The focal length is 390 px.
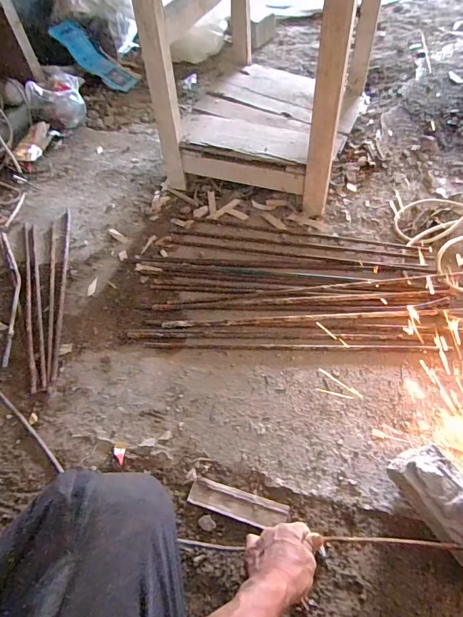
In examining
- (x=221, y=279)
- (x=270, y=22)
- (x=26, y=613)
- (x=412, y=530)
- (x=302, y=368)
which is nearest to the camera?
(x=26, y=613)

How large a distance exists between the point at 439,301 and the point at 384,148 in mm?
610

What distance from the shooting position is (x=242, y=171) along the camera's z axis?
1.07 m

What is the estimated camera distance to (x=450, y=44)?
1564 mm

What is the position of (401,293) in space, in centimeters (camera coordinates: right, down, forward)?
(36.9, -3.1, 84.1)

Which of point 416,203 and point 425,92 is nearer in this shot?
point 416,203

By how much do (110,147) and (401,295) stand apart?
105.9 cm

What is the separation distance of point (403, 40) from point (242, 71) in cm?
83.4

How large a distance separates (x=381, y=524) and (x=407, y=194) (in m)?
0.83

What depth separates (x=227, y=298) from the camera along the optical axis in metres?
0.89

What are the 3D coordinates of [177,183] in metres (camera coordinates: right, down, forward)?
(-0.159, -0.364, 1.135)

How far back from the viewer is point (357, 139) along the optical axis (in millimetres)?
1211

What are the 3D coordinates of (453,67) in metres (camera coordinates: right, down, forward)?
(0.822, -0.892, 1.441)

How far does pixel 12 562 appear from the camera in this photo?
0.35m

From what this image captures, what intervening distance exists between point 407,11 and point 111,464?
2.33 metres

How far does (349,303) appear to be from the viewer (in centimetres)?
83.9

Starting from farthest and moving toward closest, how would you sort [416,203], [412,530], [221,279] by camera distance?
[416,203] → [221,279] → [412,530]

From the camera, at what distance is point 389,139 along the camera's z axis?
1.21 meters

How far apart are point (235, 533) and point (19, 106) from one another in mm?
1546

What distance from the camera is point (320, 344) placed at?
79.7cm

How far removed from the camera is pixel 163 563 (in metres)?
0.38

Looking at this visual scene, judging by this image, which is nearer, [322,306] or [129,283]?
[322,306]
